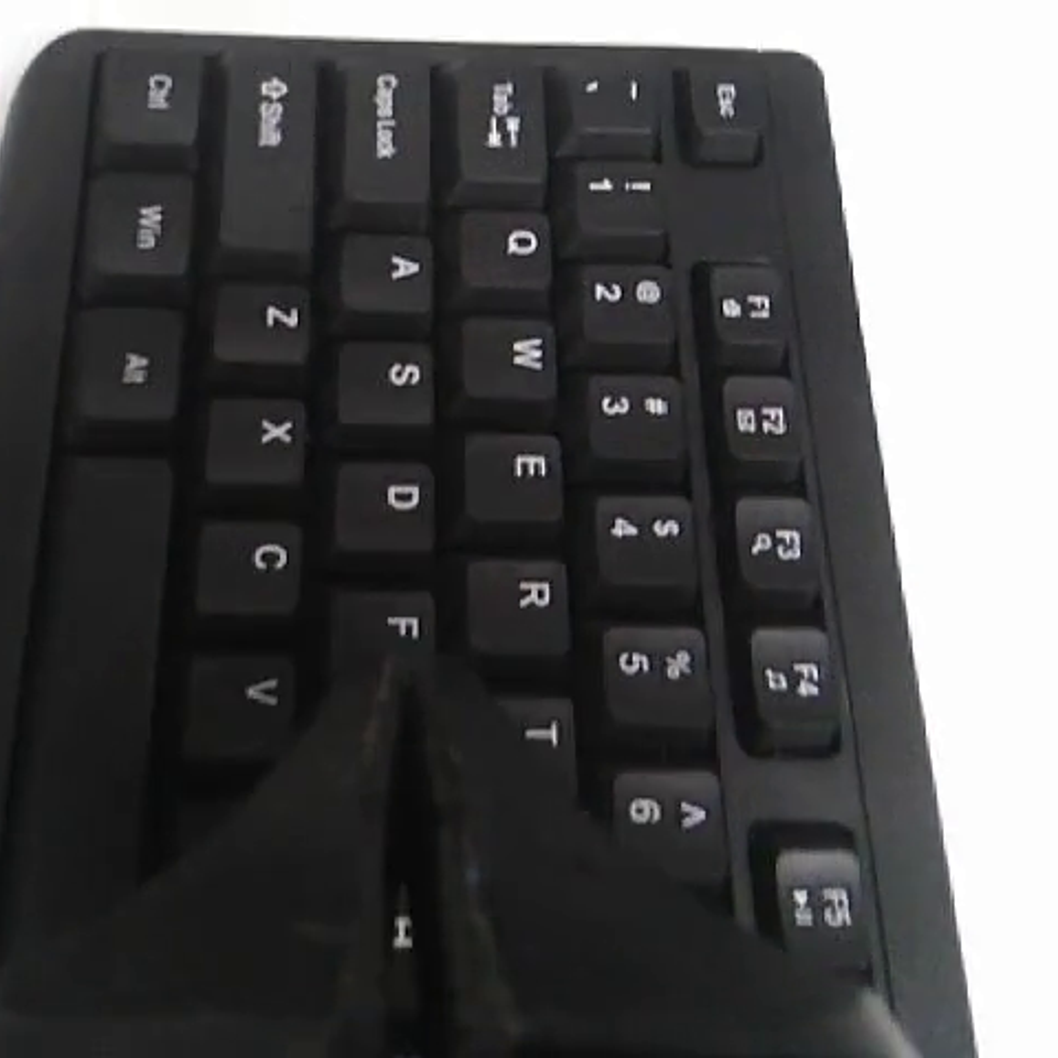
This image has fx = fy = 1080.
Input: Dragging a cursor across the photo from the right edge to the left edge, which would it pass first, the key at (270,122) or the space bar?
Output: the key
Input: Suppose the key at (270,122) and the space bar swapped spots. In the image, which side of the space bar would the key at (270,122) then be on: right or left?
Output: left
